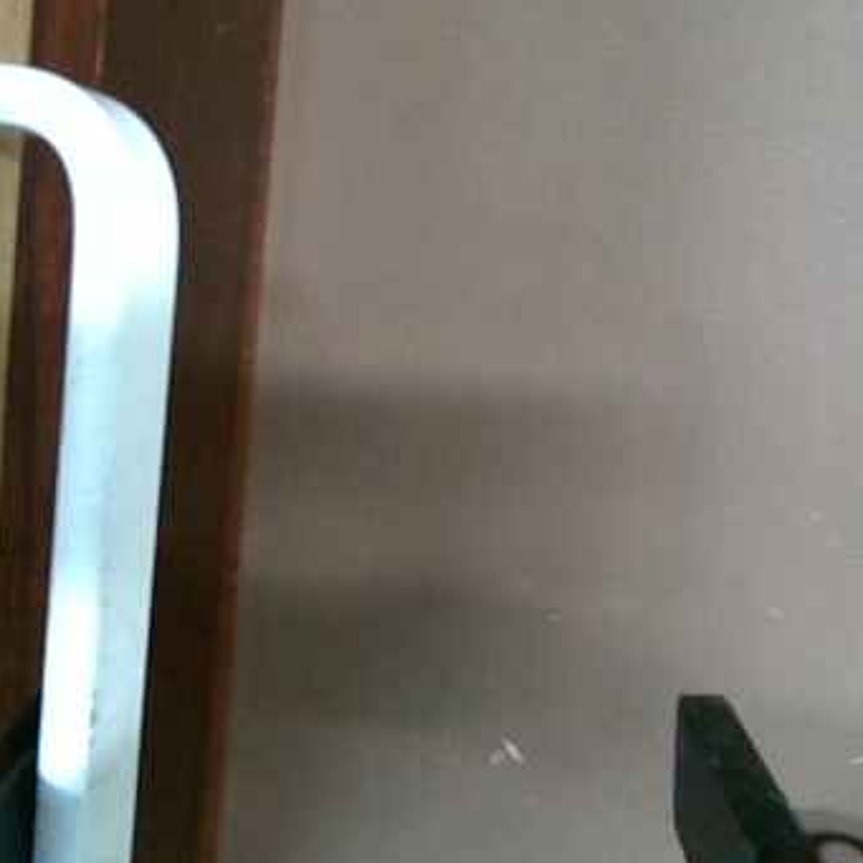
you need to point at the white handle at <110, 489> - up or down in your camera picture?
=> Up, in its own frame.
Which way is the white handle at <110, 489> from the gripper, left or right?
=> The white handle at <110, 489>? left.
